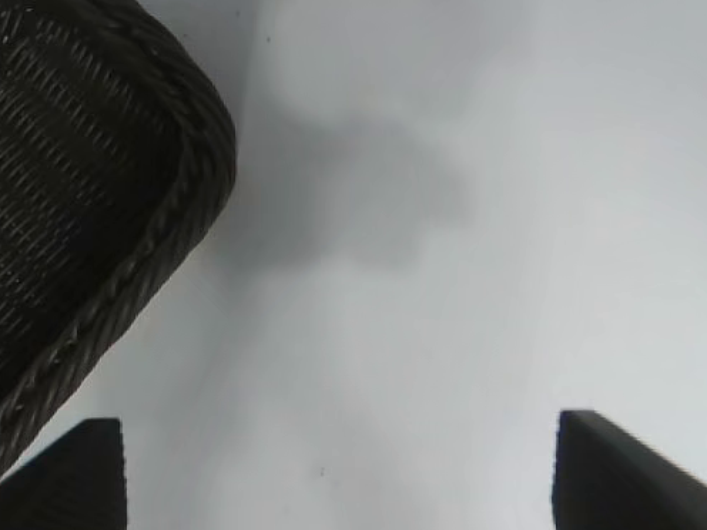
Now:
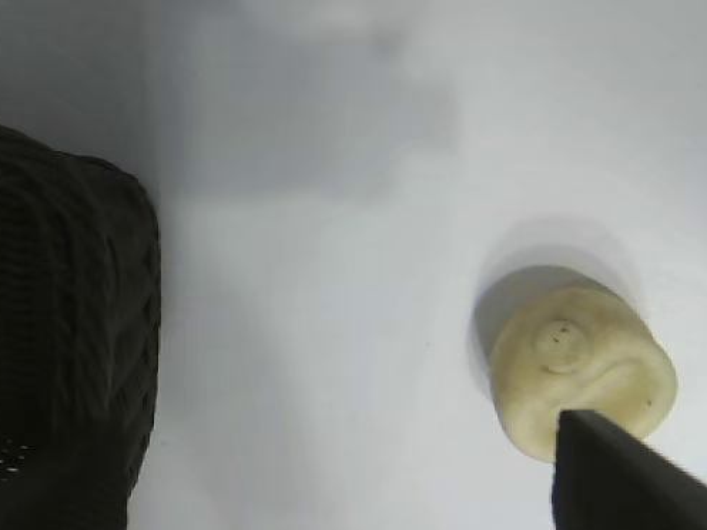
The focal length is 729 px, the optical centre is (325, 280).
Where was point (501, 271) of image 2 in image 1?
out of view
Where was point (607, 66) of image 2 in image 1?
out of view
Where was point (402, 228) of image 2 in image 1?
[679, 448]
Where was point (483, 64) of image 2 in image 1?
out of view
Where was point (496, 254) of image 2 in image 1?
out of view
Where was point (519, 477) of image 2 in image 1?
out of view
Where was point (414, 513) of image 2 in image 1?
out of view
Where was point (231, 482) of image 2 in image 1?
out of view
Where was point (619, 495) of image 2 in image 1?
on the gripper
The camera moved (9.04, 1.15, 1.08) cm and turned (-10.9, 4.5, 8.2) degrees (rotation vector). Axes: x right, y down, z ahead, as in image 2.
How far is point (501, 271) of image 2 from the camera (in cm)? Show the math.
In image 1: out of view, so can't triangulate
Estimated depth ≈ 30.0 cm
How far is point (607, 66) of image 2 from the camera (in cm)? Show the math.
In image 1: out of view, so can't triangulate
Estimated depth ≈ 28.3 cm
